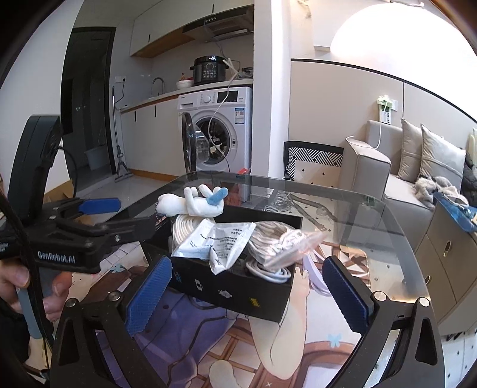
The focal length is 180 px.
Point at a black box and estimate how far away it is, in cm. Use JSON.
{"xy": [234, 290], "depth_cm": 16.5}
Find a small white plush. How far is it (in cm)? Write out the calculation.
Pixel: (171, 205)
Edge pixels: (191, 215), (192, 187)
Size in the image = √((192 − 191)² + (215 − 187)²) = 28 px
Real size ≈ 3.6 cm
Distance = focal length × real size ÷ size in the image = 180 × 3.6 ÷ 28 = 23.1 cm
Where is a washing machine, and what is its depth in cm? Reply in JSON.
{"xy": [226, 142], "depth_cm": 121.0}
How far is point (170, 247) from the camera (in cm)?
21.4
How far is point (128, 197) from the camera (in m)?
1.475
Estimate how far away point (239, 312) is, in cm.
18.7
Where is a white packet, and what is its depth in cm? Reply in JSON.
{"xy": [219, 243], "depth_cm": 18.4}
